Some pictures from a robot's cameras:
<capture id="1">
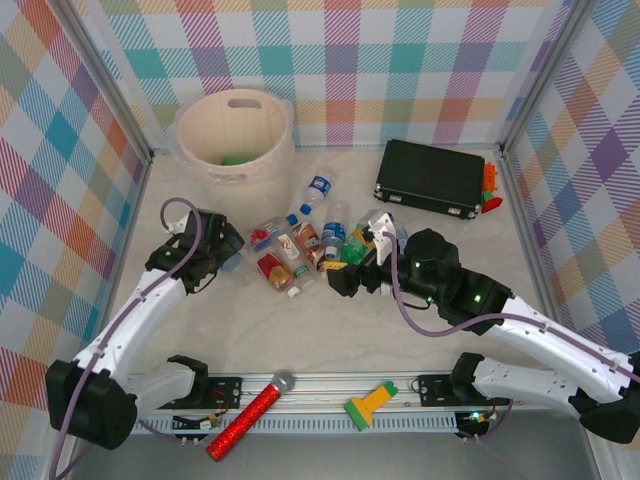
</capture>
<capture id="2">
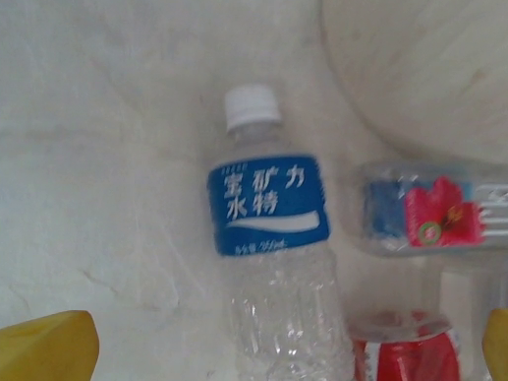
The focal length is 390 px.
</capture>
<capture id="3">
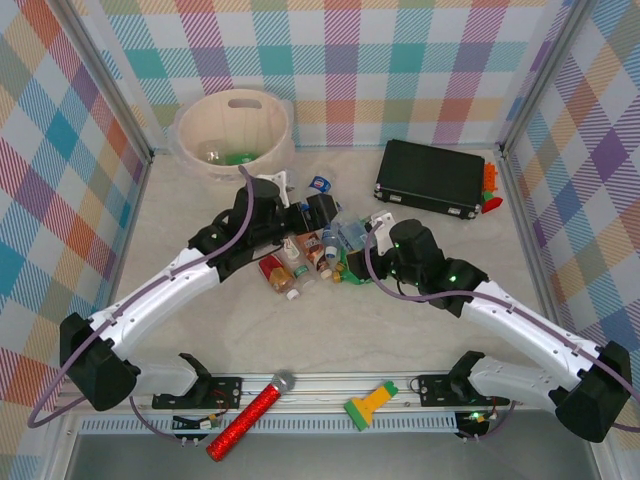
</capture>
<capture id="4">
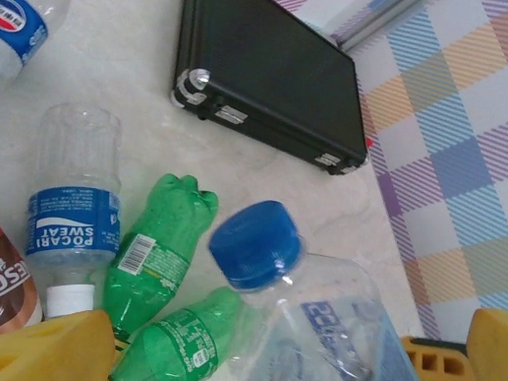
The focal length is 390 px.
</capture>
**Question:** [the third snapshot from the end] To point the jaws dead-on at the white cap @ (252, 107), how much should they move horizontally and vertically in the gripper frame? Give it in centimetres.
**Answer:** Left by 1.9 centimeters / up by 1.9 centimeters

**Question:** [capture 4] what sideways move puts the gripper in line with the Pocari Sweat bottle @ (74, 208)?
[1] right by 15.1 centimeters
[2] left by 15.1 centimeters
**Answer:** [2]

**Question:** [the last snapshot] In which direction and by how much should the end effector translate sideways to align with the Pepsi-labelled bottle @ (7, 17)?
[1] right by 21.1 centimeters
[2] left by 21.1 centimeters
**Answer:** [2]

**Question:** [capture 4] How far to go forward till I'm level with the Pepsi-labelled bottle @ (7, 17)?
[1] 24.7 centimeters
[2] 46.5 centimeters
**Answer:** [1]

